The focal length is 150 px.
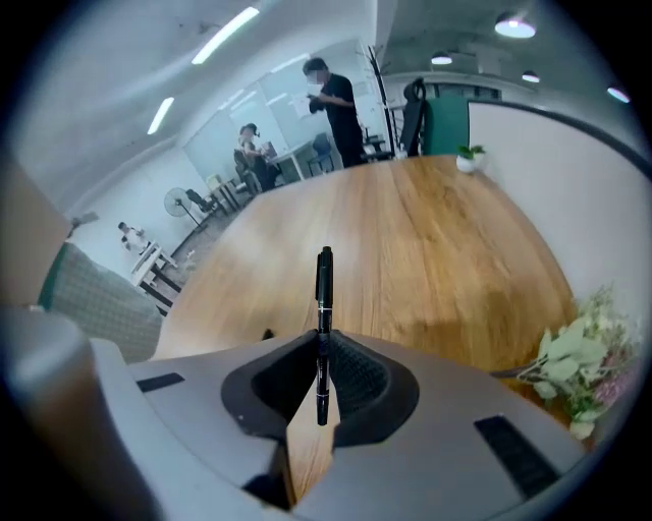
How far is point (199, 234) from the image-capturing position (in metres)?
3.689

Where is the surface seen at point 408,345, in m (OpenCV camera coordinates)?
(0.100, 0.107, 0.159)

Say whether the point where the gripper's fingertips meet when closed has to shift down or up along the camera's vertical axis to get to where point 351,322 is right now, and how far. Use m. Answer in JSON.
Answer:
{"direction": "down", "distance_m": 0.038}

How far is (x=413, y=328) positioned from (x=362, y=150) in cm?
202.9

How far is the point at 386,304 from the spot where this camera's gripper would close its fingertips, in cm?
13.4

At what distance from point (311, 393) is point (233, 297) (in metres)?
0.265

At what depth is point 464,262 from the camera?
194 mm

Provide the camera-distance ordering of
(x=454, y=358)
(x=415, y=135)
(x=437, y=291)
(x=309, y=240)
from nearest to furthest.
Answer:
(x=454, y=358) → (x=437, y=291) → (x=309, y=240) → (x=415, y=135)

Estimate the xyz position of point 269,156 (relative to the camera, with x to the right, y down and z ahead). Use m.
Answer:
(-1.050, -1.886, 2.473)

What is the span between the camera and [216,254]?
49.8 centimetres

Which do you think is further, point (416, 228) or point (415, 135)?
point (415, 135)

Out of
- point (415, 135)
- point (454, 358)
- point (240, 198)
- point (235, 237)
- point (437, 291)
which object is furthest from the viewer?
point (240, 198)

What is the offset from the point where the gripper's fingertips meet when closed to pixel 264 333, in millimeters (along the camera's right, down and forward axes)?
(-93, 71, 120)

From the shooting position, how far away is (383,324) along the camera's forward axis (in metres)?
0.187

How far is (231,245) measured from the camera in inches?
19.50

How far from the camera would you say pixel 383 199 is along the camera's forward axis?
1.210ft

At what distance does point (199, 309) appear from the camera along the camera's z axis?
1.085 ft

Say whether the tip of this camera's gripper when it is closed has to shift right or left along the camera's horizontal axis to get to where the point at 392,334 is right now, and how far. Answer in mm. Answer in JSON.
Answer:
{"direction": "right", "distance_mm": 92}

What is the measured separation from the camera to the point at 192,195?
11.149ft

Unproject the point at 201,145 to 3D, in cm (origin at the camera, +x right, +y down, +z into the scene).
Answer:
(-349.2, -315.3, 301.4)

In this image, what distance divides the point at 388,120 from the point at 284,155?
166.3cm

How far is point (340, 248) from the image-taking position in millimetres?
306

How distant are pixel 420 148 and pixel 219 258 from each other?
4.967 ft

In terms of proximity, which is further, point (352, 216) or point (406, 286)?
point (352, 216)

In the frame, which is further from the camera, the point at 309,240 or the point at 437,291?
the point at 309,240

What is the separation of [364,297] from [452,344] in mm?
134

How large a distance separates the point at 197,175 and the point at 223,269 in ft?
18.920
